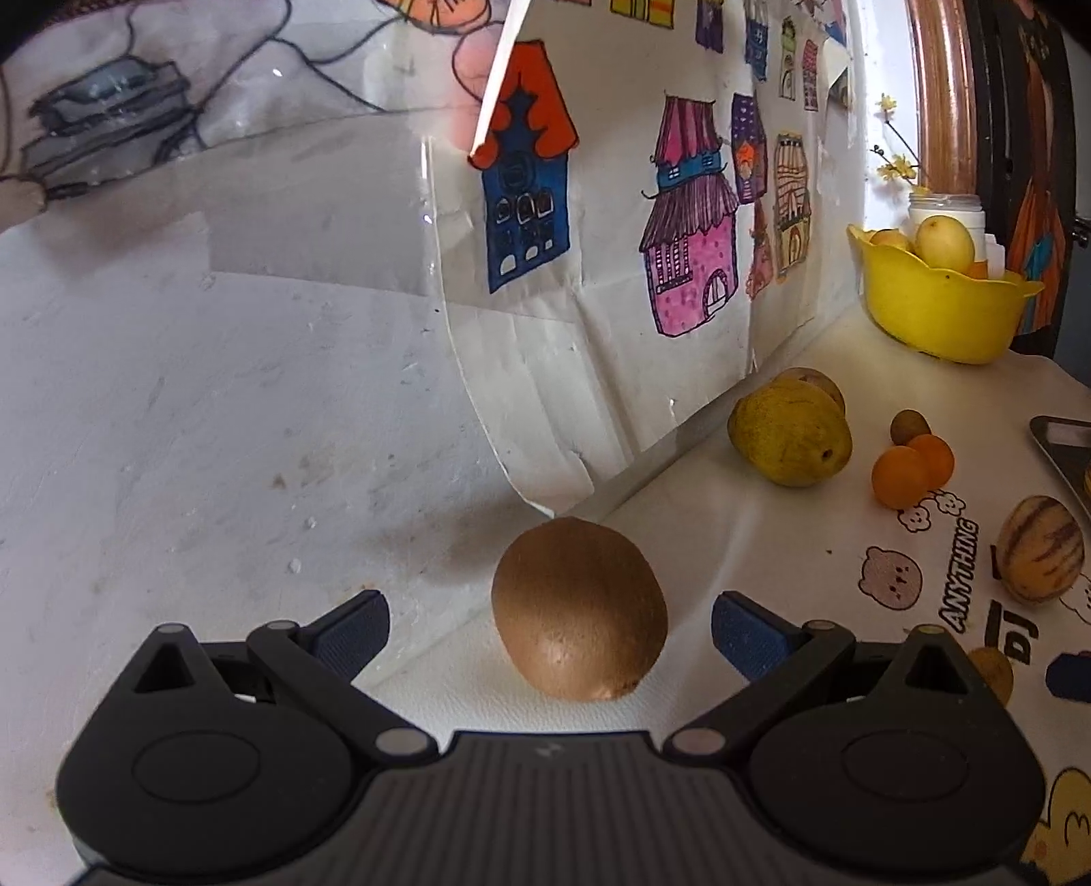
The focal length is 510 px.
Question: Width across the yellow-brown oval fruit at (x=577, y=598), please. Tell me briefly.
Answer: About 5.2 cm across.

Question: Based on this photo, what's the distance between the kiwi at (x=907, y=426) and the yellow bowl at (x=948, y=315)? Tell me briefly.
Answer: ~18.3 cm

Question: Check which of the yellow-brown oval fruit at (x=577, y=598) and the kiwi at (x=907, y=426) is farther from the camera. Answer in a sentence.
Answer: My answer is the kiwi.

